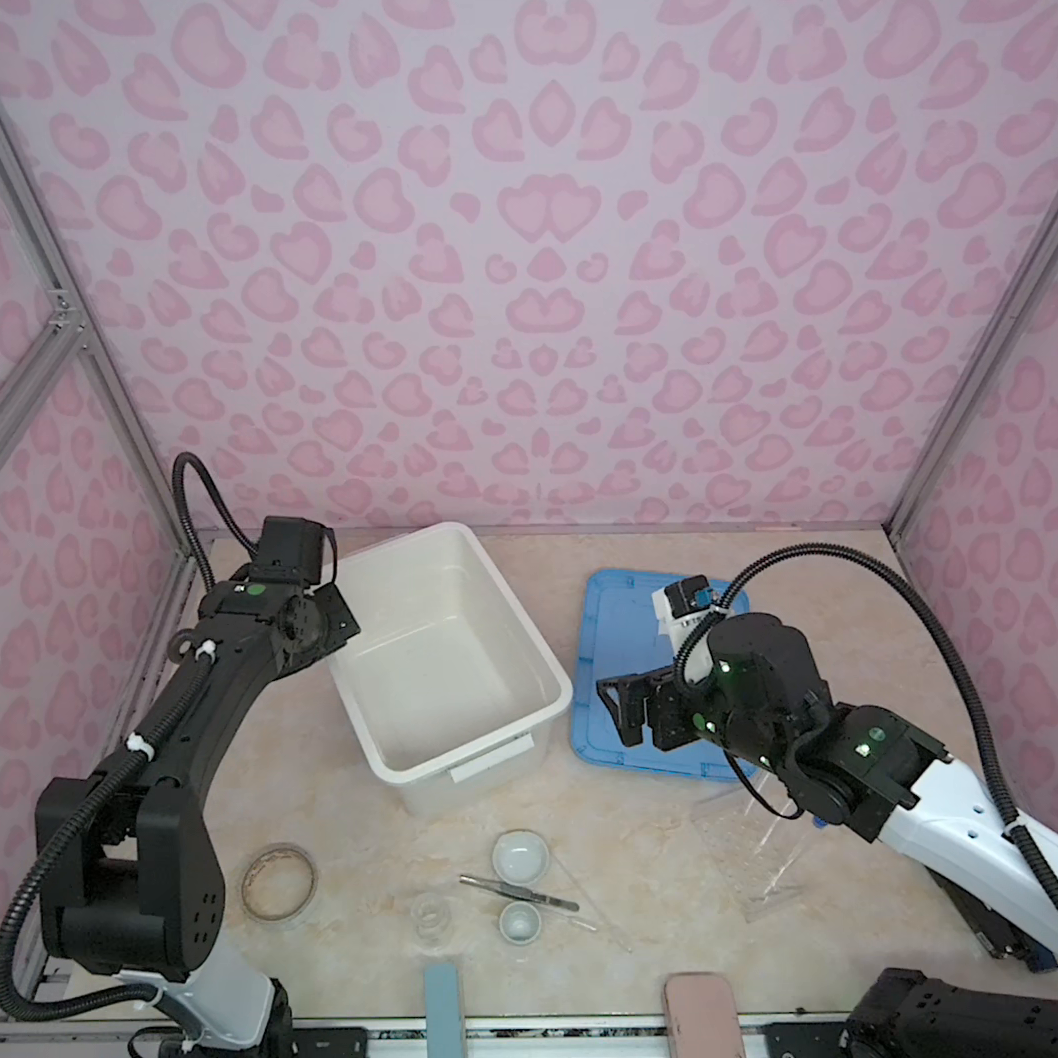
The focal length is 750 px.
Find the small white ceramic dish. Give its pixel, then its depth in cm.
(520, 922), 83.2 cm
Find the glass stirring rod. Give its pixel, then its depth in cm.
(568, 871), 88.0 cm
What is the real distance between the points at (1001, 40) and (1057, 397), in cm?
40.4
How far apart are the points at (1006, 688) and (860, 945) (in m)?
0.440
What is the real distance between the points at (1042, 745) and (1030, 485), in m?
0.337
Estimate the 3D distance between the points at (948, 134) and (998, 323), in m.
0.262
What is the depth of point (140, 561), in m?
1.151
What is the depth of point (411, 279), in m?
0.952
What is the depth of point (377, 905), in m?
0.858
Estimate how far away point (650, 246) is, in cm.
92.4
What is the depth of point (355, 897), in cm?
86.2
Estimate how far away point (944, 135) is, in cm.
82.6
